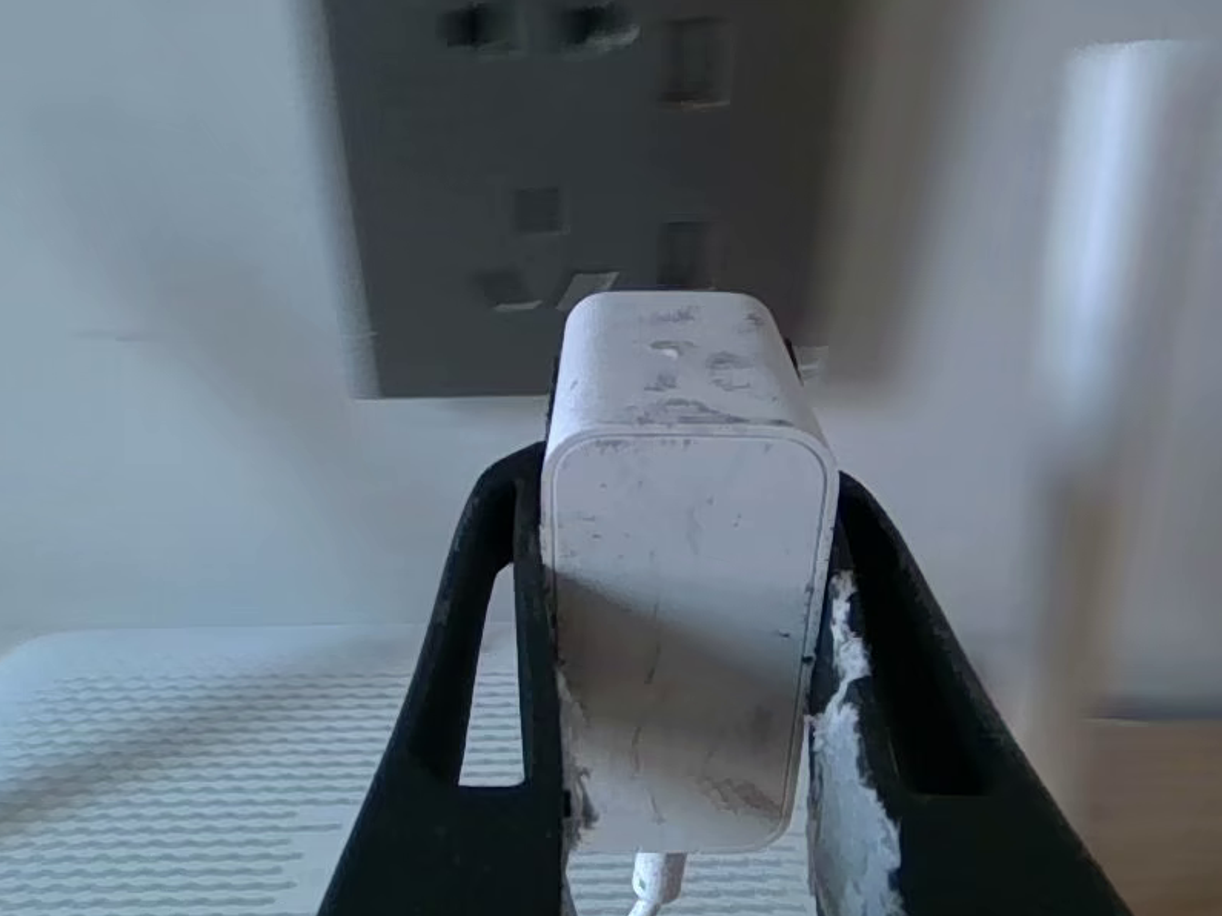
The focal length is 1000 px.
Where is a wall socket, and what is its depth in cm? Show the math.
Location: (583, 166)
Edges: (337, 181), (829, 181)
Apparent span = 829 - 337 = 492 px
Physical span ~ 8.3 cm
Depth = focal length * physical span / apparent span = 1000 * 8.3 / 492 = 16.9 cm
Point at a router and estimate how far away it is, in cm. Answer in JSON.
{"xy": [108, 824], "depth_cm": 21.8}
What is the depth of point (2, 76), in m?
0.163
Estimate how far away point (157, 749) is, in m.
0.229
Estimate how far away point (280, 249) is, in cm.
18.1
